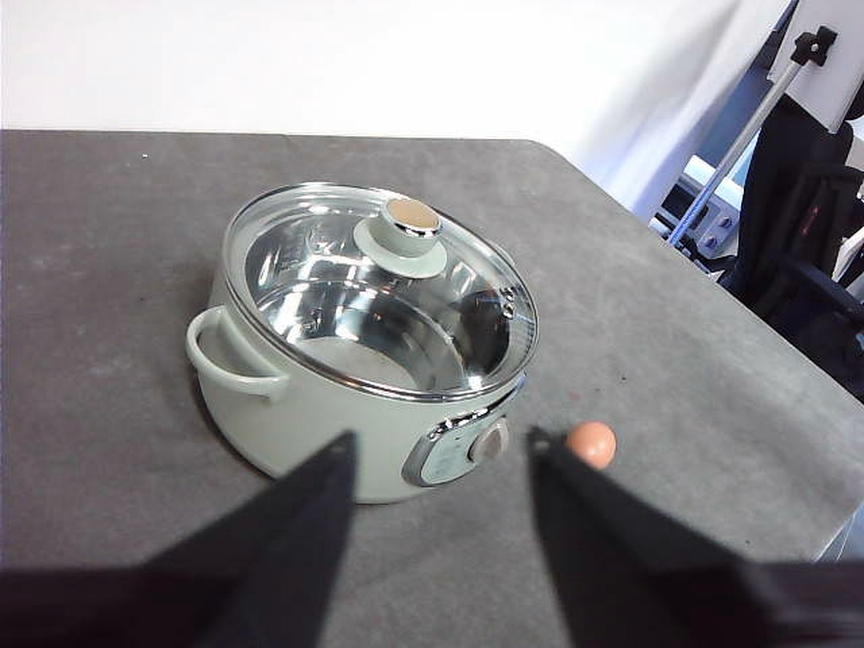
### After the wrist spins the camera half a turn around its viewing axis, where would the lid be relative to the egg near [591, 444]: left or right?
right

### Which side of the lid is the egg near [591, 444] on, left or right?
right

